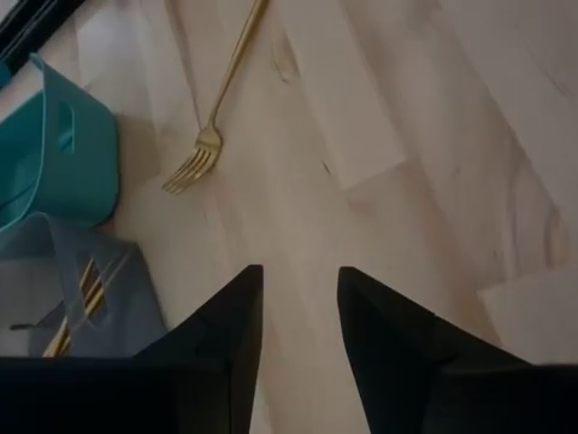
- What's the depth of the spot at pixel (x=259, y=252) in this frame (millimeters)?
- 255 millimeters
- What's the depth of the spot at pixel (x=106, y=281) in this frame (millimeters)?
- 270 millimeters
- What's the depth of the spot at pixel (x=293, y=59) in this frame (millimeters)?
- 272 millimeters
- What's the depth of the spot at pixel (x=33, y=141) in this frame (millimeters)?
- 414 millimeters
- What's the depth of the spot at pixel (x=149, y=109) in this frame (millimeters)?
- 339 millimeters
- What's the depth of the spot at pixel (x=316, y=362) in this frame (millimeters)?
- 221 millimeters
